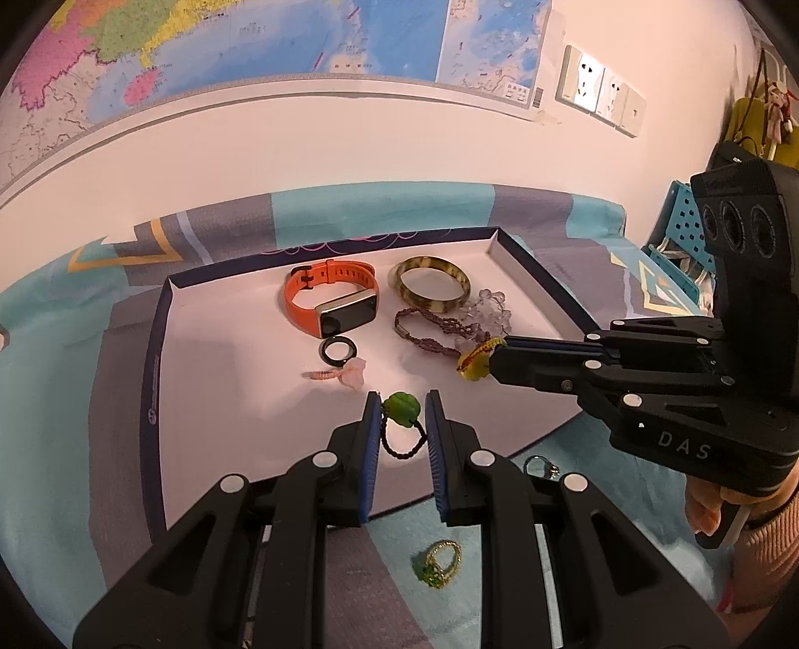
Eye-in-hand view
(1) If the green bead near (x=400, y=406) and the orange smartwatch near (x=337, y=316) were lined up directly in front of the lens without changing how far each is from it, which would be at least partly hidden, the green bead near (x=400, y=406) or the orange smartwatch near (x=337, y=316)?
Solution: the orange smartwatch
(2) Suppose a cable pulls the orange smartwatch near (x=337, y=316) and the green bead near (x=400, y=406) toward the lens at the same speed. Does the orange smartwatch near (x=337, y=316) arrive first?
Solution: no
